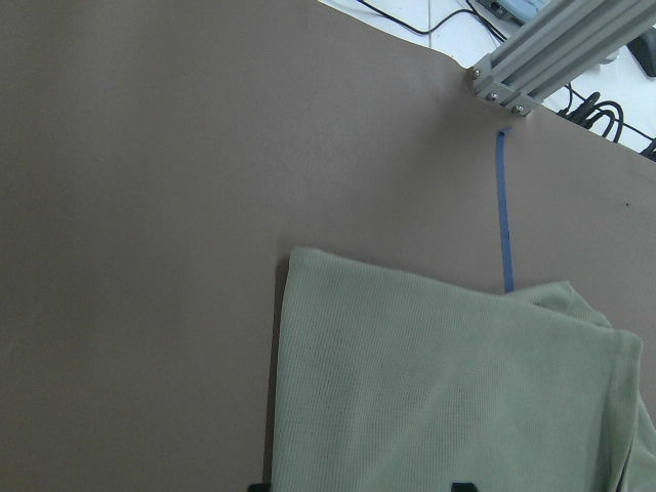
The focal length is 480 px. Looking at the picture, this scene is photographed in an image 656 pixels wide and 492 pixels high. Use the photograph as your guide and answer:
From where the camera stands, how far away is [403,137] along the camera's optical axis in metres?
0.386

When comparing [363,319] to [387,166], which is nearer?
[363,319]

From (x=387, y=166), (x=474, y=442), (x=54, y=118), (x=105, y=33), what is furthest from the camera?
(x=387, y=166)

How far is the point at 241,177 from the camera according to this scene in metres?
0.306

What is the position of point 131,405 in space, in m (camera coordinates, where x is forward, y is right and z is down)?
(0.237, -0.098, 0.078)

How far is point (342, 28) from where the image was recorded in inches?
15.51

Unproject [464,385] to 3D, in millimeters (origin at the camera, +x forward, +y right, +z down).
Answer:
(333, 95, 96)

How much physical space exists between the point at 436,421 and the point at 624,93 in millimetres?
743

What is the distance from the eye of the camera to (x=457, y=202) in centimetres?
39.1

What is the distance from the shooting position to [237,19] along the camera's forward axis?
346 mm

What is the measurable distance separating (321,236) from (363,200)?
1.90 inches

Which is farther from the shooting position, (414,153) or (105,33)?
(414,153)

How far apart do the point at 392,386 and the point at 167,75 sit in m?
0.246

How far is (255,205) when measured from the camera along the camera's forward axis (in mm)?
305

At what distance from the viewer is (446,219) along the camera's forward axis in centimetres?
37.9

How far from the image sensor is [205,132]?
30.5 cm

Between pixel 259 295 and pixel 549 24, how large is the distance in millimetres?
310

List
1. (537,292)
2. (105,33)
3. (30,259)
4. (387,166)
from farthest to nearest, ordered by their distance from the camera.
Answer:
(537,292), (387,166), (105,33), (30,259)

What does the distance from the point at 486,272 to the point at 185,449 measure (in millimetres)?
257

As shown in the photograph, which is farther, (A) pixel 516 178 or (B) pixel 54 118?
(A) pixel 516 178

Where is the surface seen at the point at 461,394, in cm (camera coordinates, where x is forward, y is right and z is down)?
(32.9, 9.2, 10.0)

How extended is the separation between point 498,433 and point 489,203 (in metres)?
0.185

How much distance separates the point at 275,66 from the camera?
13.72 inches
